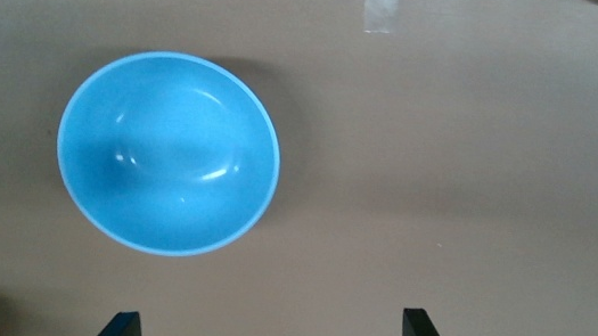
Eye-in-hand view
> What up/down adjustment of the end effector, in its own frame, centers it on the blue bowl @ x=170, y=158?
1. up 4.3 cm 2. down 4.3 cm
1. up 4.3 cm
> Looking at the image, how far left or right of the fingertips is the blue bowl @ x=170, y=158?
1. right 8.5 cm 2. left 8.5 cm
2. left 8.5 cm
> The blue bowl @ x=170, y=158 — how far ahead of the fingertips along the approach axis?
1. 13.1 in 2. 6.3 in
2. 6.3 in
